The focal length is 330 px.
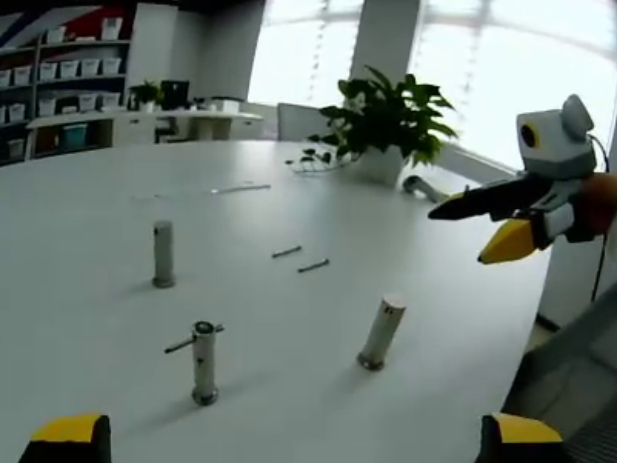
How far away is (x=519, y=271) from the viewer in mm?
556

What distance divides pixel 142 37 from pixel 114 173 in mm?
5063

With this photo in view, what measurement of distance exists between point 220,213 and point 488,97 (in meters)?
2.46

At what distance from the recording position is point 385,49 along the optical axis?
260.4 centimetres

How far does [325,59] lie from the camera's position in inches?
128.65

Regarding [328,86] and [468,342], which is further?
[328,86]

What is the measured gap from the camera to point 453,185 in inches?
53.61

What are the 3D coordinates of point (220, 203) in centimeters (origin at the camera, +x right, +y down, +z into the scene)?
(-15.2, -5.1, 55.3)

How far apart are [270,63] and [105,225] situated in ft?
13.53

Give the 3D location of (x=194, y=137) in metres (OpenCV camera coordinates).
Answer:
(-1.366, -1.185, 3.718)

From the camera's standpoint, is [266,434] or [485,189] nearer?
[266,434]

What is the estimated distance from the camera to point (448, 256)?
531 millimetres

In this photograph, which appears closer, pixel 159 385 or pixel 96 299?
pixel 159 385

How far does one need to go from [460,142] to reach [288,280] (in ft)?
8.13

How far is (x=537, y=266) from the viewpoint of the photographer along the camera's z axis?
61.6 cm

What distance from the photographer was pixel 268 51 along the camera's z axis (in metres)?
3.87

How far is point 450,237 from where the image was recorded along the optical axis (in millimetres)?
634
